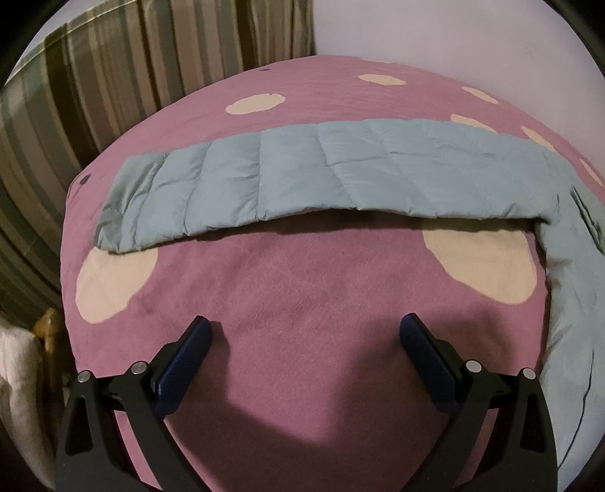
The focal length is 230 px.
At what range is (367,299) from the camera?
0.350 ft

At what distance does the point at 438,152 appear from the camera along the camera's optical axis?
0.162m

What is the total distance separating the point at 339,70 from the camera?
420 mm

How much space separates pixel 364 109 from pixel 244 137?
169mm

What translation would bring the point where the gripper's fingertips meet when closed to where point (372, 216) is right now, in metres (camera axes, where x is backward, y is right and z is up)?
(-0.006, 0.041, 0.057)

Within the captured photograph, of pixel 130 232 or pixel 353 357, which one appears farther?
pixel 130 232

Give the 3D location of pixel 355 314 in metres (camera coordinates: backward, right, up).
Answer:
(-0.103, 0.023, -0.028)

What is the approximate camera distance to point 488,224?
0.127 m

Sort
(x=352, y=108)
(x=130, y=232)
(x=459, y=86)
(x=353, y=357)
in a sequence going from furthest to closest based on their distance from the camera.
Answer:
(x=459, y=86) > (x=352, y=108) > (x=130, y=232) > (x=353, y=357)

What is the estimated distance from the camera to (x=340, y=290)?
0.111m

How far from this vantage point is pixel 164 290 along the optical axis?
11.5 cm

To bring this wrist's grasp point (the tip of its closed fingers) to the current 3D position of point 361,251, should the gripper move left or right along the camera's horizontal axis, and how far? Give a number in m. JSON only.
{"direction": "right", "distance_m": 0.030}

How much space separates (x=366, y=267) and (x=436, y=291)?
0.132 ft

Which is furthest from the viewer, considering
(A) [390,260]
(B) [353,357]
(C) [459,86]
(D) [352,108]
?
(C) [459,86]

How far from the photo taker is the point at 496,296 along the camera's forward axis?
98mm

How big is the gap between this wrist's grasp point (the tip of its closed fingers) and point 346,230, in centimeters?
5.4

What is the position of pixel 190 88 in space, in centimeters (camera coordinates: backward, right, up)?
(-46.0, -31.7, 45.5)

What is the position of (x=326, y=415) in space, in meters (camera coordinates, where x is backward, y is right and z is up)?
(-0.077, 0.008, -0.066)

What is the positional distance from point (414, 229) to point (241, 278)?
0.104m

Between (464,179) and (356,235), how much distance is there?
101 millimetres

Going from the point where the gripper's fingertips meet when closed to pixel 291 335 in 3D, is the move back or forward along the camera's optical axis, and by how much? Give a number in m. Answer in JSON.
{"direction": "back", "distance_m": 0.031}

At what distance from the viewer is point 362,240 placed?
0.127 m

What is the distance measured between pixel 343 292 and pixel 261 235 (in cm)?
5.7

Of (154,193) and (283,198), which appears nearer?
(283,198)

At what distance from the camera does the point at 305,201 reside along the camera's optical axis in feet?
0.409

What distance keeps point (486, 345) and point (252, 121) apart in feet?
1.034

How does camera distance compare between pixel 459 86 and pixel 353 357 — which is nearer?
pixel 353 357
